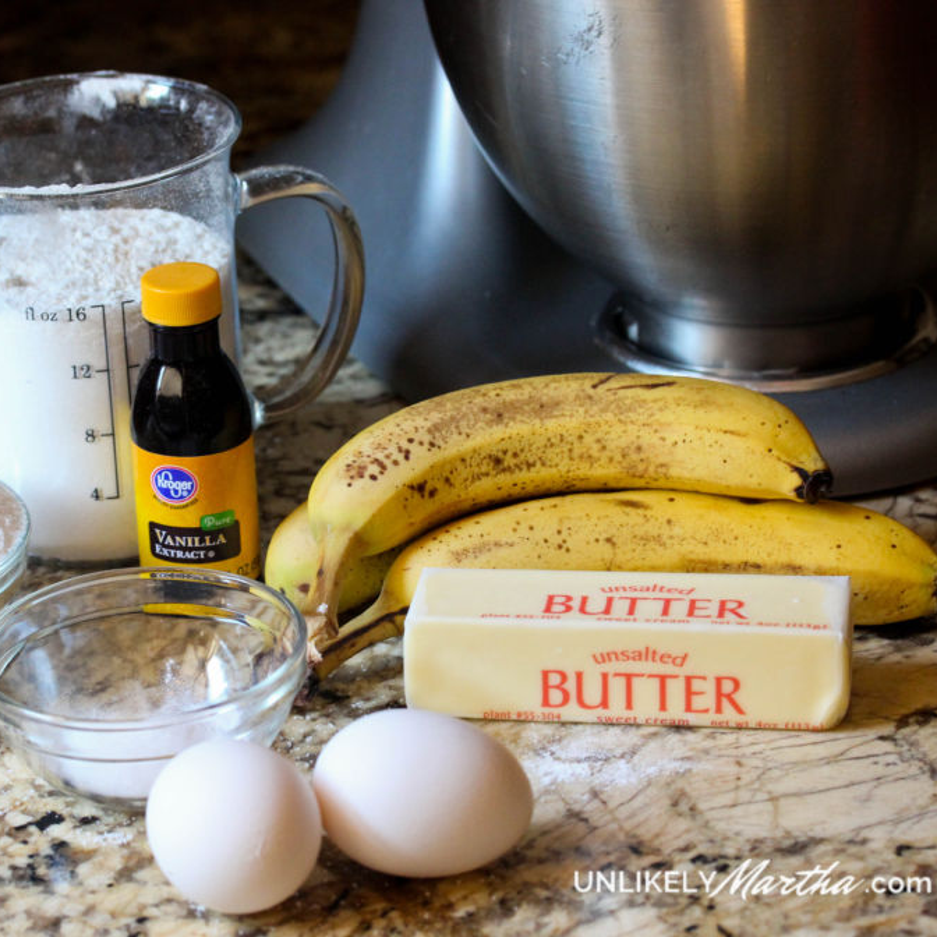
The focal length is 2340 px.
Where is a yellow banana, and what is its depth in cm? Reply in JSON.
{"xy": [545, 456], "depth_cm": 71.6}
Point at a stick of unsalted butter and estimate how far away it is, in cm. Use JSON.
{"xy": [630, 646], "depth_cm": 65.3}
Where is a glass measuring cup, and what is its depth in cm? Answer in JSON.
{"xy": [81, 271], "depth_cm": 73.4}
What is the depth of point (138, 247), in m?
0.741
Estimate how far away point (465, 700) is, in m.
0.670
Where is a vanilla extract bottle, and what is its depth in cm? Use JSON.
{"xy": [193, 432], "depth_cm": 70.1}
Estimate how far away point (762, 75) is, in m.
0.686
